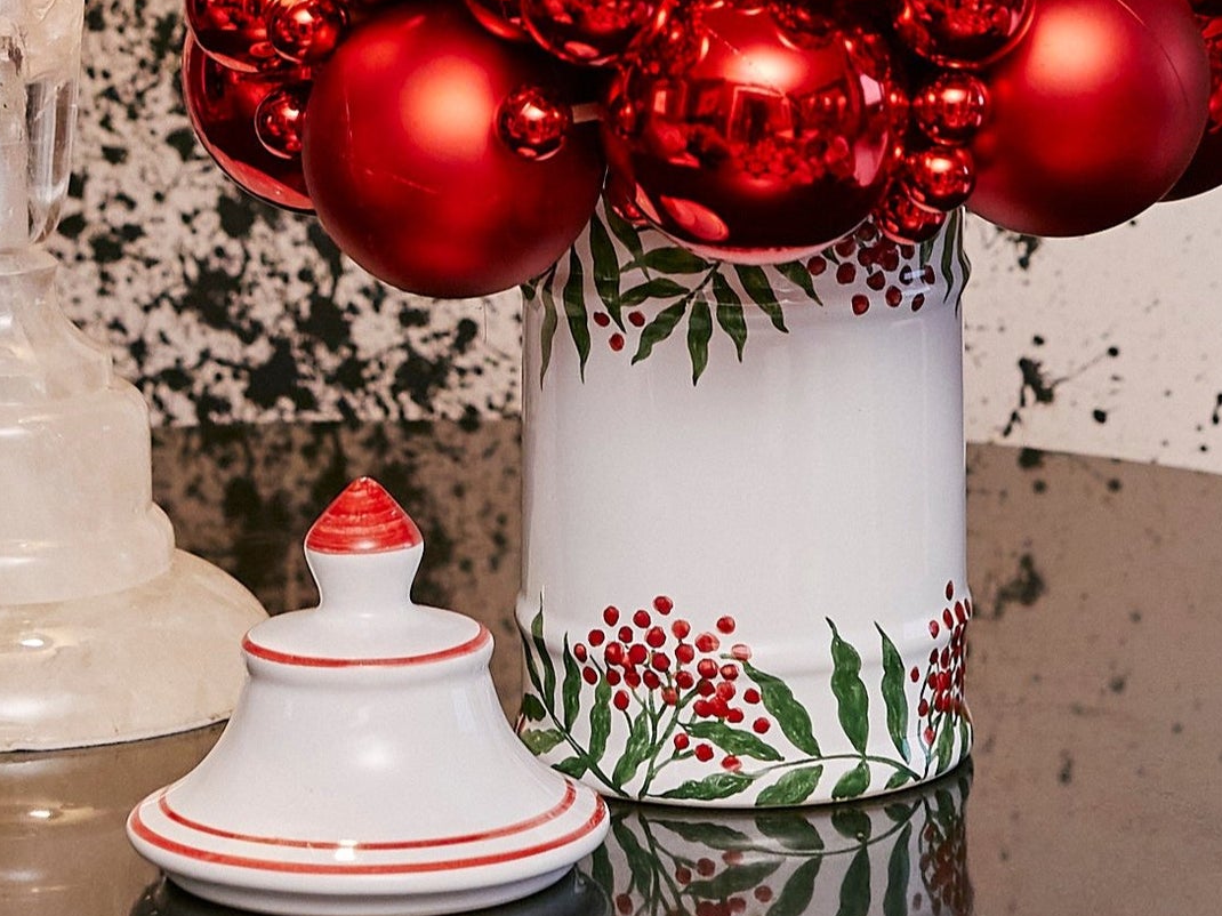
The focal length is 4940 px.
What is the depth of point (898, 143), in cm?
129.9
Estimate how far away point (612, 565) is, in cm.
136.6
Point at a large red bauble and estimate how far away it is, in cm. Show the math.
Location: (442, 154)
Edge pixels: (344, 40), (540, 272)
Apparent span = √((540 − 344)² + (272 − 40)²) = 304 px
Actual span ≈ 8.0 cm
Depth = focal length × actual span ÷ apparent span = 4940 × 8.0 ÷ 304 = 130.0 cm
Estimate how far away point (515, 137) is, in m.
1.294
